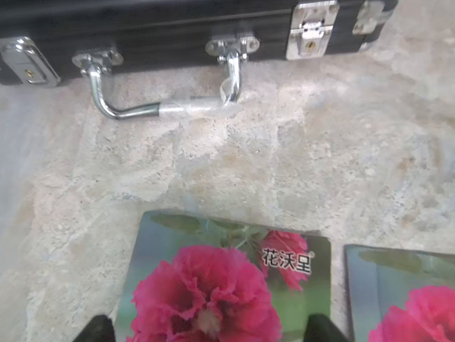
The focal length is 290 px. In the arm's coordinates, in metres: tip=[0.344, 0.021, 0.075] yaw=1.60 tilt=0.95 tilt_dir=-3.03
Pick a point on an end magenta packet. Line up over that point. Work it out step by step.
End magenta packet: at (225, 290)
Where the gripper would land: (222, 324)
Offset right in the image ≈ 0.001 m
Offset up in the image ≈ 0.015 m
Image right, in the arm's axes = (cos(yaw), sin(yaw)) = (cos(1.60), sin(1.60)) = (-0.029, 1.000)
Image up, in the arm's axes = (-sin(yaw), cos(yaw)) = (-1.000, -0.029)
Move = offset right × image right + offset up × image up = 0.001 × (-0.029, 1.000) + 0.015 × (-1.000, -0.029) = (-0.015, 0.001) m
Goal = tip + move = (0.344, 0.021) + (-0.015, 0.001) = (0.329, 0.022) m
Distance to move = √((-0.015)² + 0.001²) = 0.015 m
Already lined up (within 0.02 m)? 0.015 < 0.02, so yes
